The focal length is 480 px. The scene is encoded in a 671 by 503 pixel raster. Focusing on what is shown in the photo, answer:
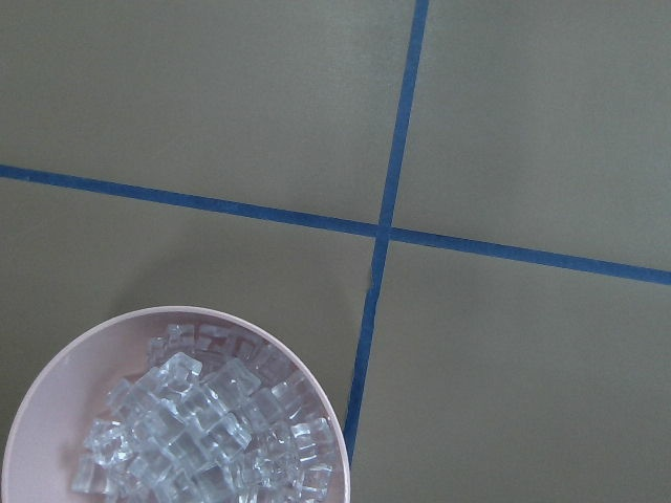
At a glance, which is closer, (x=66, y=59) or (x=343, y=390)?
(x=343, y=390)

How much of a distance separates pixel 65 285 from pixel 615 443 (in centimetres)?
43.7

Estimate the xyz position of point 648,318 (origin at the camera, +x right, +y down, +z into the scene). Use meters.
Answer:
(0.232, 0.051, 0.360)

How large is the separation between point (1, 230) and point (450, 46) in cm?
38.7

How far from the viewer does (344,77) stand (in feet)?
1.257

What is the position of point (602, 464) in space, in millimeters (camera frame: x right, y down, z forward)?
(195, 158, 355)

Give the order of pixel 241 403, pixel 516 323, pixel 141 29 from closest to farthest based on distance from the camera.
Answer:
pixel 241 403, pixel 516 323, pixel 141 29

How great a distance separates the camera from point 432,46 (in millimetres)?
381

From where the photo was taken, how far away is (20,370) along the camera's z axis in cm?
38.1

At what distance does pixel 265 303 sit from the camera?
375mm

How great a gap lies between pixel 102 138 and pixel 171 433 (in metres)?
0.237

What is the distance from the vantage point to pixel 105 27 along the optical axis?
1.304ft

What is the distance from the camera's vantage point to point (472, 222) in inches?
14.59

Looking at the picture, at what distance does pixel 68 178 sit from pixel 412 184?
0.275 metres

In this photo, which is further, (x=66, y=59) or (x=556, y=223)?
(x=66, y=59)

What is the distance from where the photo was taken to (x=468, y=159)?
0.374 metres

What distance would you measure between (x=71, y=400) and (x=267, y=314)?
14.1 cm

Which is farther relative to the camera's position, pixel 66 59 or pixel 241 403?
pixel 66 59

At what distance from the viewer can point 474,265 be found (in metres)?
0.369

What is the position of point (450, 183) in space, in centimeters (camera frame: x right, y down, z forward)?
(8.7, -5.1, 37.3)

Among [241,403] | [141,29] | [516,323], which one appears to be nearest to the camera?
[241,403]

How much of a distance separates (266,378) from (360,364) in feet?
0.273

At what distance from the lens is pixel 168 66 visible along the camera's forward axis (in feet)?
1.286
